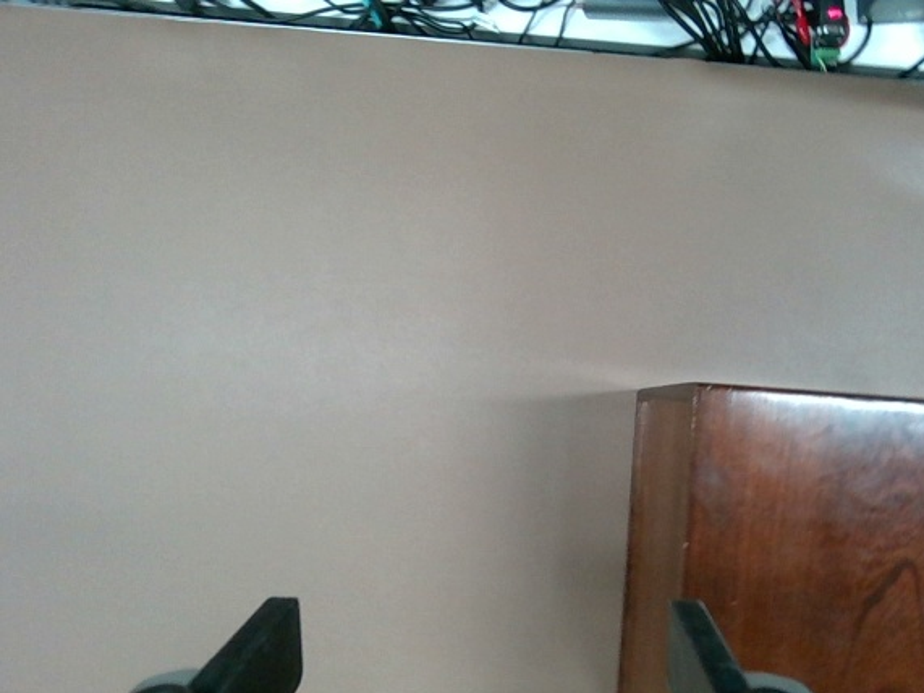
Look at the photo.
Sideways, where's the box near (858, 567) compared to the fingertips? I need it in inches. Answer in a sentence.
It comes to 9.6in to the right.

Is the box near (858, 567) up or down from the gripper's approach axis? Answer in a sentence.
You'd move down.

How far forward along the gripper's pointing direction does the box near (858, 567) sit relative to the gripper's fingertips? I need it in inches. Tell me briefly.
Roughly 10.4in ahead of the tips.

